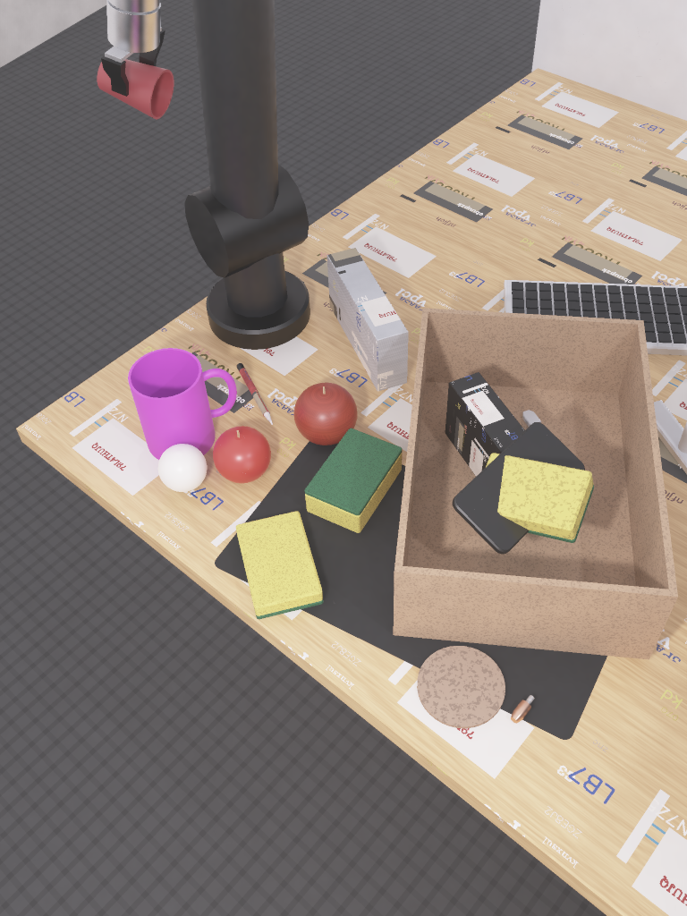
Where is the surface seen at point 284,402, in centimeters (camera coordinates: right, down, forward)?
(-7.5, -7.2, 117.9)

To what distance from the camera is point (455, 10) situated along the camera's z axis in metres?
3.941

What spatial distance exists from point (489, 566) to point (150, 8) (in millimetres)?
822

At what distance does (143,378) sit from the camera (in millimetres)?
1095

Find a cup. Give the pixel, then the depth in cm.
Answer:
(143, 88), 124.2 cm

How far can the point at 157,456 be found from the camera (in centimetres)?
111.8

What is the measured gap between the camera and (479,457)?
1.055 m

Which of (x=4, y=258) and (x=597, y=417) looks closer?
(x=597, y=417)

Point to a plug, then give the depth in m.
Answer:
(521, 709), 0.885 m

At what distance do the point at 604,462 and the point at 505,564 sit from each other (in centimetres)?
19.5

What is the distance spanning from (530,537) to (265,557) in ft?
0.975

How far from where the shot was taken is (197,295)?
2.766m

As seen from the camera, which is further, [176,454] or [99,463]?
[99,463]

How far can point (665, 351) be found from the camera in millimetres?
1206

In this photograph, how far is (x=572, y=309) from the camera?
1.251 m

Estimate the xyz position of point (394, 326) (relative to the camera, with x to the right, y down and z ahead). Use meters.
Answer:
(0.062, -0.162, 1.131)

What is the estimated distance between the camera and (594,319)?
1.083 m

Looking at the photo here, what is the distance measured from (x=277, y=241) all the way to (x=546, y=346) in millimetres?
357

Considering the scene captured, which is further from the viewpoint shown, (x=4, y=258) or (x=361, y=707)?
(x=4, y=258)
